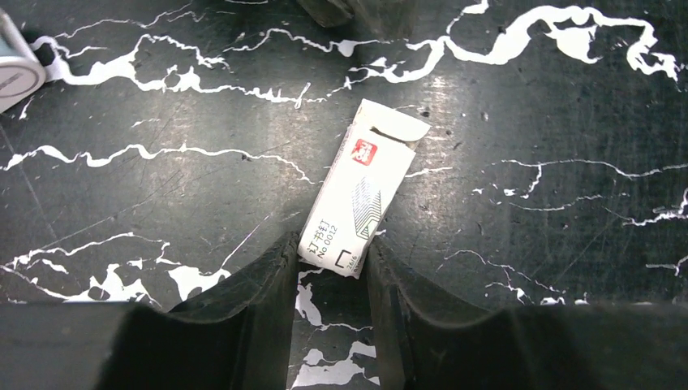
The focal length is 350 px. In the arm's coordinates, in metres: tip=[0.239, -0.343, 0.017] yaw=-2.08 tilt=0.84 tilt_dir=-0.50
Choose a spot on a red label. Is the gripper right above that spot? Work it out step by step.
Red label: pixel (364, 150)
Spot straight below the gripper: (332, 240)
Offset right in the picture ≈ 0.012 m
Offset up in the picture ≈ 0.035 m
Picture right, in the arm's axes = (cos(yaw), sin(yaw)) = (cos(-2.08), sin(-2.08)) = (-0.487, -0.873)
Picture up, in the arm's axes = (-sin(yaw), cos(yaw)) = (0.873, -0.487)
Move = offset right · picture right + offset up · picture up = 0.012 · (-0.487, -0.873) + 0.035 · (0.873, -0.487) = (0.025, -0.028) m
New position = tip + move = (0.239, -0.343) + (0.025, -0.028) = (0.264, -0.371) m
Length of the move = √(0.025² + (-0.028)²) = 0.038 m
Lined up (within 0.02 m)? 0.038 ≥ 0.02, so no
